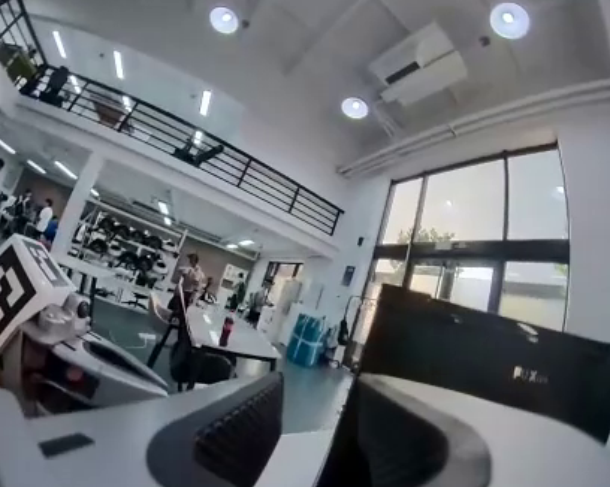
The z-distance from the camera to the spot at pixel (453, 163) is 3.90 metres.
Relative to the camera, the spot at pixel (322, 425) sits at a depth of 1.92 metres.
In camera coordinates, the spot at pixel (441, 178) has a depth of 4.07 metres.
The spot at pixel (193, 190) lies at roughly 3.92 metres from the camera.
